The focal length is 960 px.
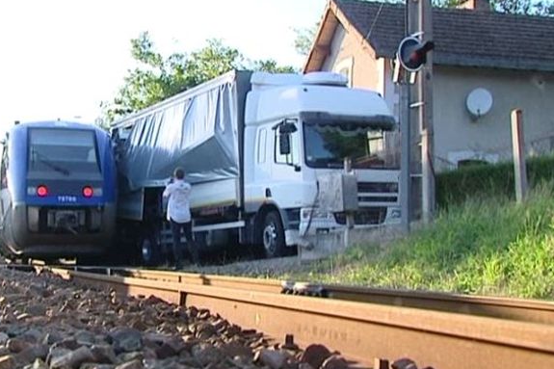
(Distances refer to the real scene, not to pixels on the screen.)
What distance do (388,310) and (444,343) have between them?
0.64 m

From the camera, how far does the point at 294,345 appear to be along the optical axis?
20.0ft

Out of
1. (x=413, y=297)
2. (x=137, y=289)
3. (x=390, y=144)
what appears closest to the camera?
(x=413, y=297)

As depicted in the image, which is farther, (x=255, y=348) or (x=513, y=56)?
(x=513, y=56)

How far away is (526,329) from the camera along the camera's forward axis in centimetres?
405

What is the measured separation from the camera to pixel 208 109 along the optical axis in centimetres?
2000

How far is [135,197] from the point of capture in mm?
23179

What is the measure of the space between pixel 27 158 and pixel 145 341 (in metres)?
15.1

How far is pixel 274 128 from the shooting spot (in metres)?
17.8

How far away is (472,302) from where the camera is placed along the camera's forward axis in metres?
6.75

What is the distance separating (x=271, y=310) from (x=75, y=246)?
586 inches

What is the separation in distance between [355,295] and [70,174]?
1368cm

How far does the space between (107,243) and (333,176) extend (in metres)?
6.98

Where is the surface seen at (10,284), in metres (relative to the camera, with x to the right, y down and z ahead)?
(-3.46, 1.30, 12.48)

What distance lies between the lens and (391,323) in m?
5.24

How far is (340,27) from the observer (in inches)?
1297

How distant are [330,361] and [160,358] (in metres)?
1.08

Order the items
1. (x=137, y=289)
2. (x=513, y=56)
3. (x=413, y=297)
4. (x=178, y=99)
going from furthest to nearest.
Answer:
(x=513, y=56) > (x=178, y=99) > (x=137, y=289) > (x=413, y=297)

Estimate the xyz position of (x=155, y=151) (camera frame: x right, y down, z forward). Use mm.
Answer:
(-2808, -758, 22259)

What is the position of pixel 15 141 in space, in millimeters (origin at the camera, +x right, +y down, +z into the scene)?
(-5599, -930, 20627)

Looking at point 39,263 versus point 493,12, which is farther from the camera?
point 493,12

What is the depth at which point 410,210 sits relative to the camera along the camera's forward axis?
15.1m

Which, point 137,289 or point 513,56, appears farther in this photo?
point 513,56
